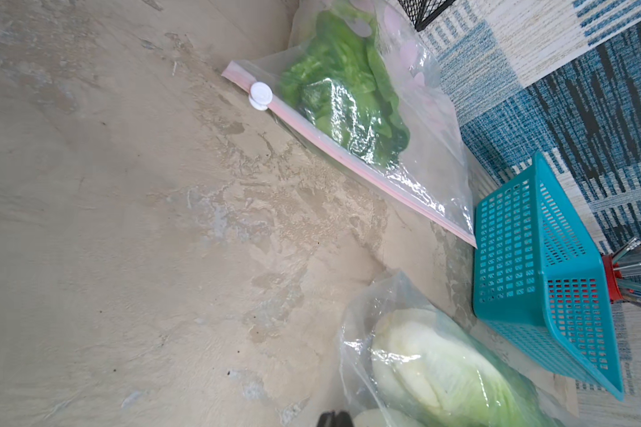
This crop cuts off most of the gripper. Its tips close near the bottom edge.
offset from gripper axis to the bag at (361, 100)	right 19 mm, up 82 mm
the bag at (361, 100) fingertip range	213 mm
